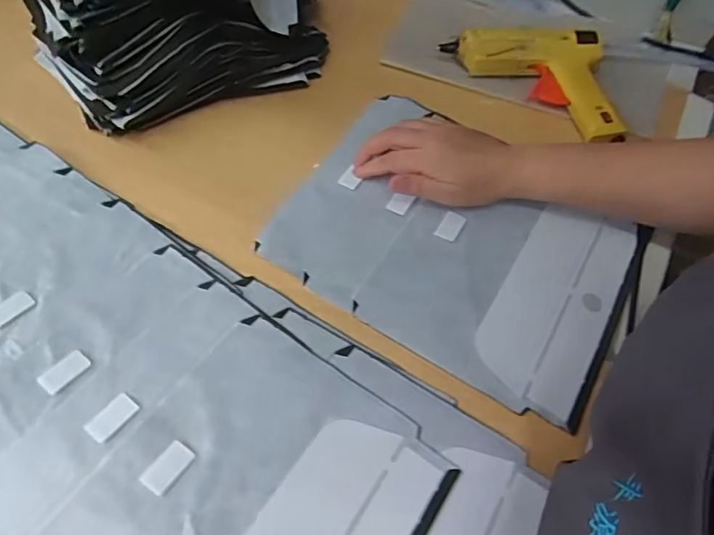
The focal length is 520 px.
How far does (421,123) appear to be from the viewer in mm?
491

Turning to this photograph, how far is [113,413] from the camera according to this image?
35.8 cm

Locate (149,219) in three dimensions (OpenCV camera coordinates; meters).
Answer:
(-0.187, -0.044, 0.468)

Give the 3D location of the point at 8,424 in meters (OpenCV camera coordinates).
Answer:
(-0.236, 0.106, 0.350)

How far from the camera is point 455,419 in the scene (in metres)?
0.389

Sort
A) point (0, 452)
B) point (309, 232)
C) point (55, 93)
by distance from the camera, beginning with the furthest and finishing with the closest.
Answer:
point (55, 93), point (309, 232), point (0, 452)

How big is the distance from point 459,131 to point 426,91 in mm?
139

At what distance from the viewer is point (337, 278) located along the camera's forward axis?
0.450 m

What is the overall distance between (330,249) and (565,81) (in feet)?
1.110

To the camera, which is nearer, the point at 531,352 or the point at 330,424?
the point at 330,424

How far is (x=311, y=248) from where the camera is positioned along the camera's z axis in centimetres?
46.3

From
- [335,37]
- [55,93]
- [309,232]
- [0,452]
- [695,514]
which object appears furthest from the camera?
[335,37]

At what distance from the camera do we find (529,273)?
0.462m

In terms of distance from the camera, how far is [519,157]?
1.542 feet

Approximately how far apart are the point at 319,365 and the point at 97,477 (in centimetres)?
16.5

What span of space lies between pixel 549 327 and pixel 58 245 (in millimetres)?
422

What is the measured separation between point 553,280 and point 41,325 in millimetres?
421

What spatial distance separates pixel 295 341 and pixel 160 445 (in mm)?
120

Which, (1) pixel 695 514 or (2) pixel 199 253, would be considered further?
(2) pixel 199 253

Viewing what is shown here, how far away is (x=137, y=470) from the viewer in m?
0.339

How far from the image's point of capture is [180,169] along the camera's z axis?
49.3cm

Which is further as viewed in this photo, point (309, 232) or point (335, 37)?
point (335, 37)

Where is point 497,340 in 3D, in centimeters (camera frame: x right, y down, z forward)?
(11.6, 6.0, 42.9)
